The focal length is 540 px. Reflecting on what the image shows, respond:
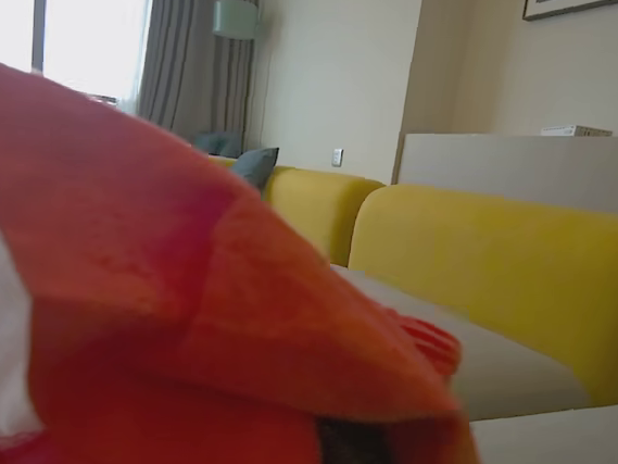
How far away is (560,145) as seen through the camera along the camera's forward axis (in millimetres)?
1486

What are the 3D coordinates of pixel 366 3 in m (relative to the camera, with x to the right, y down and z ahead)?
(0.267, -1.054, 2.494)

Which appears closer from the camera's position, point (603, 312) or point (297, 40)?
point (603, 312)

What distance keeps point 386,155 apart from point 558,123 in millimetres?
681

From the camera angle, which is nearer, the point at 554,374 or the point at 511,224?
the point at 554,374

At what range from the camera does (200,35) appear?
351.5 cm

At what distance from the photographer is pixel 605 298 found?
104.1 cm

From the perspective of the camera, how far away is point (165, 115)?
11.606ft

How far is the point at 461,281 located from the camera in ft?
4.567

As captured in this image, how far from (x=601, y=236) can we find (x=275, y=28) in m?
2.787

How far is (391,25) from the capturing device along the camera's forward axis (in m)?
2.310

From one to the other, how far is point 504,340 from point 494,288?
173 mm

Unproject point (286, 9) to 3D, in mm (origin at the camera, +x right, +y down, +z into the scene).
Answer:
(-138, -1356, 3274)

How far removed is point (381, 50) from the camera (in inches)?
92.82

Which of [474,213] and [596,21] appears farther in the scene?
[596,21]

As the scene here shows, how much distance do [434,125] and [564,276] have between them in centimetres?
124.8

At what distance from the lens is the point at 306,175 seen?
7.462 ft
